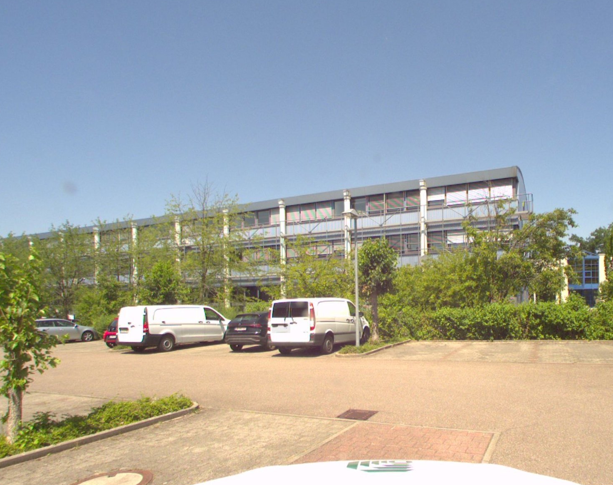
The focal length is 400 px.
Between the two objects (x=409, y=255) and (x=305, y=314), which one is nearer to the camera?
(x=305, y=314)

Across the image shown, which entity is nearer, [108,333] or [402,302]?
[402,302]

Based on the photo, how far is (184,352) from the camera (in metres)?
16.6

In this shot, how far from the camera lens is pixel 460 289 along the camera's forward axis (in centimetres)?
1585

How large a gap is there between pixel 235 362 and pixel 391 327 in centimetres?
733

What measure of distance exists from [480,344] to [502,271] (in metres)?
5.30

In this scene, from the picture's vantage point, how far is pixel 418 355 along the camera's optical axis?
450 inches

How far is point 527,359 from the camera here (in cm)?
936

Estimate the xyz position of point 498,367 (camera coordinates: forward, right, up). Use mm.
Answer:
(8638, 4522, -2858)

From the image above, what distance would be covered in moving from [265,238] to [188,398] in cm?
2819

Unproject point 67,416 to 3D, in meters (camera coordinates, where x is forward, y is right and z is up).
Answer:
(6.96, -3.84, -2.83)

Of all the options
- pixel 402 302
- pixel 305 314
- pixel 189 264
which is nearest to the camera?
pixel 305 314

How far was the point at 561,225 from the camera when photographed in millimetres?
15829

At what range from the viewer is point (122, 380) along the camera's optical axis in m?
10.6

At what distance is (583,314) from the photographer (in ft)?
41.7

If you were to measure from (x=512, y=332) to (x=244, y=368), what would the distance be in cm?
995

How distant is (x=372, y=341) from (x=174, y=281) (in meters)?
10.9

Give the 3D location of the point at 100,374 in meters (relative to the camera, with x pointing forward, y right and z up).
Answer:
(11.87, -5.60, -3.67)

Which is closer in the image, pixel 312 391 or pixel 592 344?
pixel 312 391

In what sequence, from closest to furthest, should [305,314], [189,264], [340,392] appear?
[340,392] → [305,314] → [189,264]

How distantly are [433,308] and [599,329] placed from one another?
6.51 meters

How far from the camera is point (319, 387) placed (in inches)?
309

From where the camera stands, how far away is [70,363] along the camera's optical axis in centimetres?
1520
